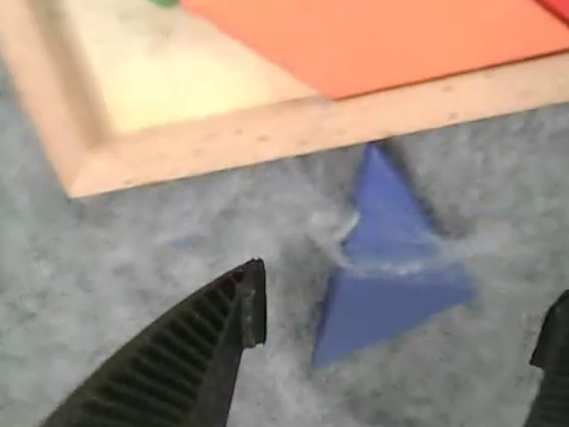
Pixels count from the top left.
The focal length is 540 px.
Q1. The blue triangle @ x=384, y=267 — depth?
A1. about 13.3 centimeters

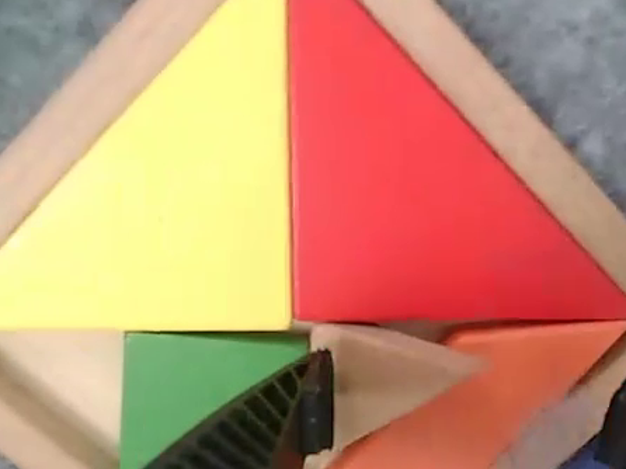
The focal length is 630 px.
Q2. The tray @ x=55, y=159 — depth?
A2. about 12.1 centimeters

